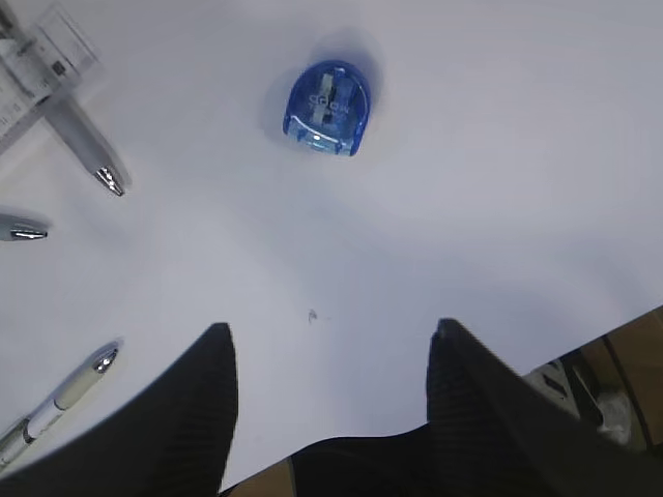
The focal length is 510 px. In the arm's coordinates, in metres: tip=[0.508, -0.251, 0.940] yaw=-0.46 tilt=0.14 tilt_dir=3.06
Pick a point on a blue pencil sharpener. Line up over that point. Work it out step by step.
Blue pencil sharpener: at (328, 107)
Spot straight below the gripper: (359, 149)
Offset right in the picture ≈ -0.014 m
Offset up in the picture ≈ 0.023 m
Picture right, in the arm's axes = (cos(yaw), sin(yaw)) = (cos(-0.46), sin(-0.46)) = (0.896, -0.444)
Picture up, in the arm's axes = (-sin(yaw), cos(yaw)) = (0.444, 0.896)
Move = offset right * picture right + offset up * picture up = -0.014 * (0.896, -0.444) + 0.023 * (0.444, 0.896) = (-0.002, 0.027) m
Target = tip + move = (0.508, -0.251) + (-0.002, 0.027) = (0.506, -0.224) m
Length of the move = sqrt((-0.002)^2 + 0.027^2) = 0.027 m
Lined up before the move (within 0.02 m)? 0.027 >= 0.02, so no
